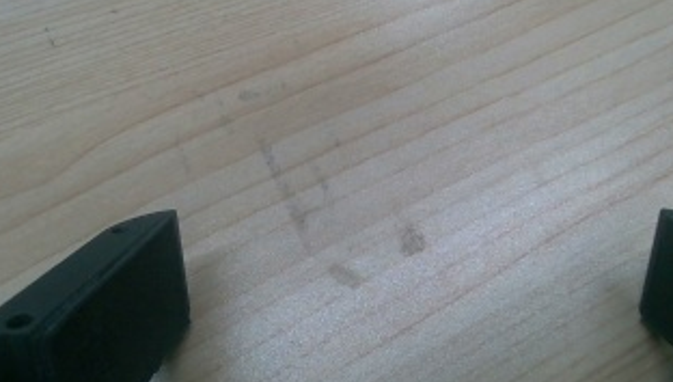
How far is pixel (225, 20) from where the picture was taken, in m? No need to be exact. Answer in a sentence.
Relative to the camera, pixel (225, 20) sits at a depth of 0.14 m.

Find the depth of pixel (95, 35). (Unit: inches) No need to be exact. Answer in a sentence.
The camera is separated from pixel (95, 35) by 6 in.

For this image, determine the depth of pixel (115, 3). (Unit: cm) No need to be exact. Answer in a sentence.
Seen from the camera, pixel (115, 3) lies at a depth of 15 cm.

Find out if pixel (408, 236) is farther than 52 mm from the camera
yep

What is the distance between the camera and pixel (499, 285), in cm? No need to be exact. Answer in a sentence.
The distance from the camera to pixel (499, 285) is 10 cm.

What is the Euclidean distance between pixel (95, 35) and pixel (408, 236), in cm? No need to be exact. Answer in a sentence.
The distance of pixel (95, 35) from pixel (408, 236) is about 11 cm.

